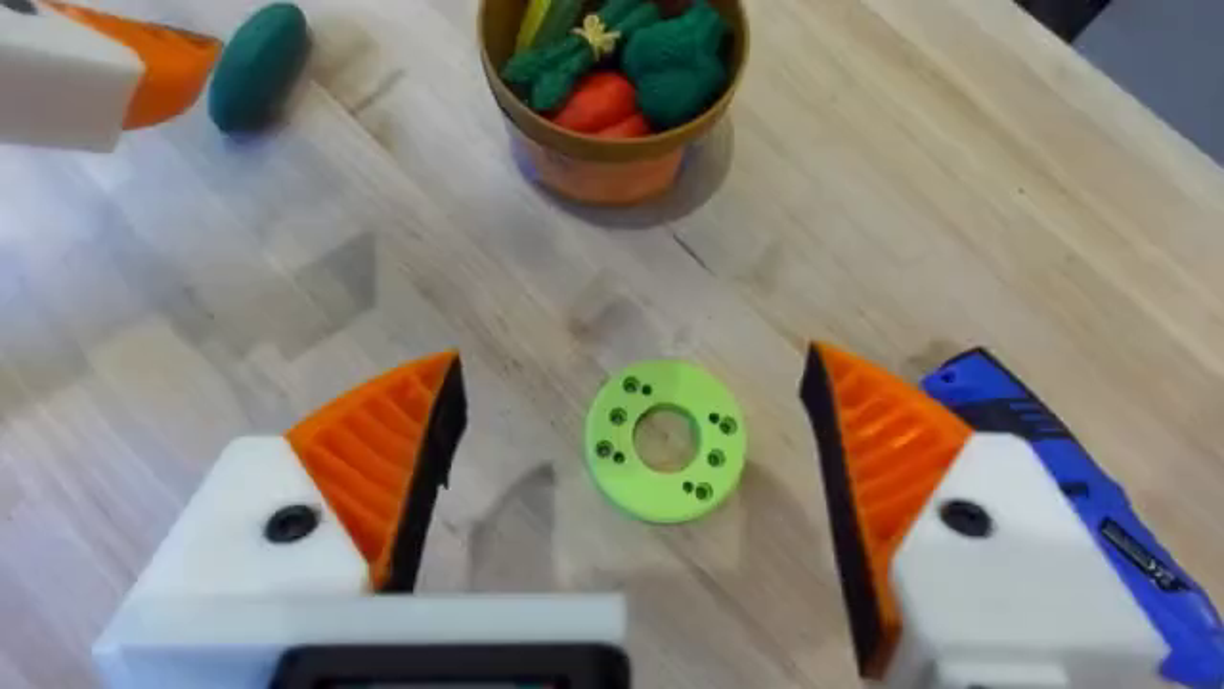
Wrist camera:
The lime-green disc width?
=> 8.6 centimeters.
